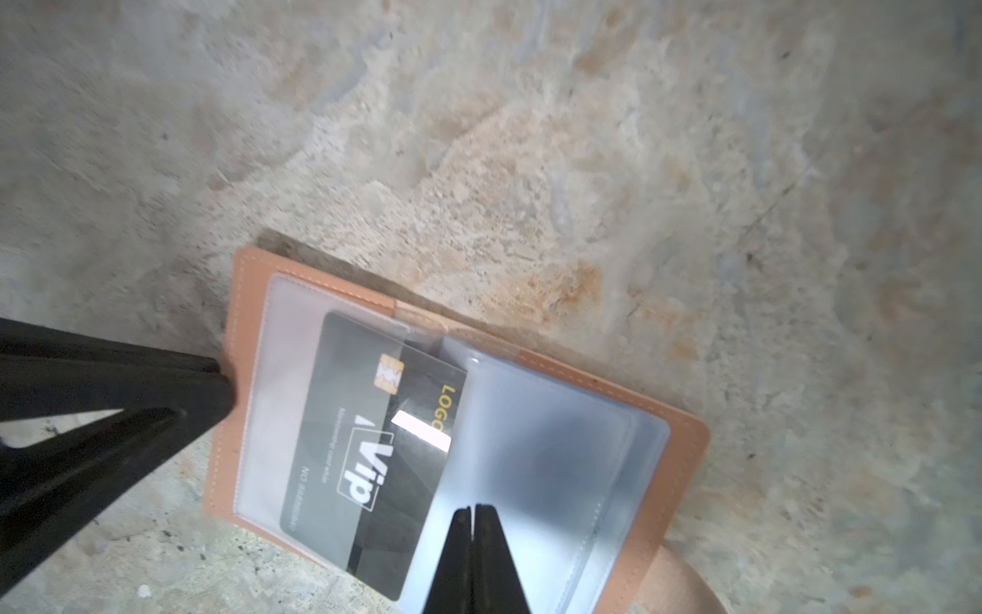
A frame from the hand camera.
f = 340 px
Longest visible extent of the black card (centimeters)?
8.6 cm or so.
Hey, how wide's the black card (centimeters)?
Something like 5.6 cm.
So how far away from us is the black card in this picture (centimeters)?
Around 12.0 cm.
